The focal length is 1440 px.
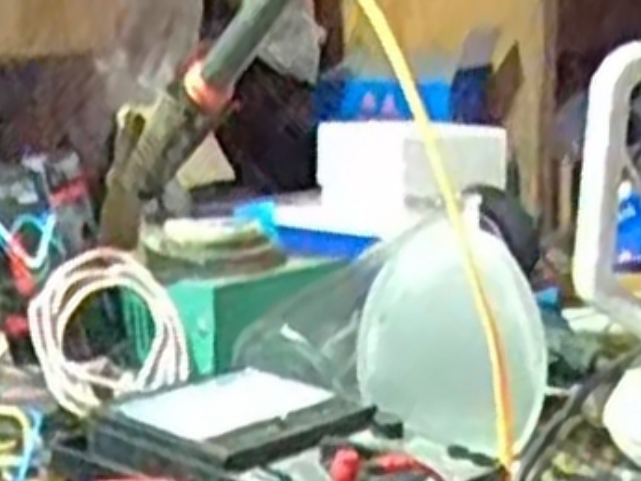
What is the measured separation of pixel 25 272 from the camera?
793 millimetres

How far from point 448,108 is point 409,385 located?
0.486 metres

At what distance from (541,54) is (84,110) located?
0.435m

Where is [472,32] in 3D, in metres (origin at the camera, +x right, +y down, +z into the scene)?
(0.122, -0.166, 1.161)

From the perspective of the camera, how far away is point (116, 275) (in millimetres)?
797

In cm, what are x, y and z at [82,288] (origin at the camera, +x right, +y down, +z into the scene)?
(-12.8, 2.6, 78.2)

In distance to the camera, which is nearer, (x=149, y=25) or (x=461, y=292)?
(x=461, y=292)

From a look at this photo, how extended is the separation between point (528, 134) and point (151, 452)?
659 mm

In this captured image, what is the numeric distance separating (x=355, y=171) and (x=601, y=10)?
19.34 inches

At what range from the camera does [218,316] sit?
0.786 meters

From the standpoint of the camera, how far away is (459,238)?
26.57 inches

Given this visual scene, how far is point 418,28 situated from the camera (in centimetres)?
122.7

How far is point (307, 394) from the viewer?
2.298ft

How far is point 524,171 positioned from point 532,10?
137 millimetres

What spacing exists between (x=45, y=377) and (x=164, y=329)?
77 mm

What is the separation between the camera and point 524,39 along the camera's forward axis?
47.45 inches

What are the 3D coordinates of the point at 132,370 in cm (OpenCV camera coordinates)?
(-10.5, 7.3, 81.2)

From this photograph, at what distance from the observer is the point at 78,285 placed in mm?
783

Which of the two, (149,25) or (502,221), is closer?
(502,221)

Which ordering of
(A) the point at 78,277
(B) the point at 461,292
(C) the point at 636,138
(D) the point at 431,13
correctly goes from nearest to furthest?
(B) the point at 461,292 → (A) the point at 78,277 → (C) the point at 636,138 → (D) the point at 431,13

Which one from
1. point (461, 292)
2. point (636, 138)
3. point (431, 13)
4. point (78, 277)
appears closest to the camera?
point (461, 292)

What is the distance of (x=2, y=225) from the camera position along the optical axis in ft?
2.589

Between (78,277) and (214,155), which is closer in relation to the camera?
(78,277)
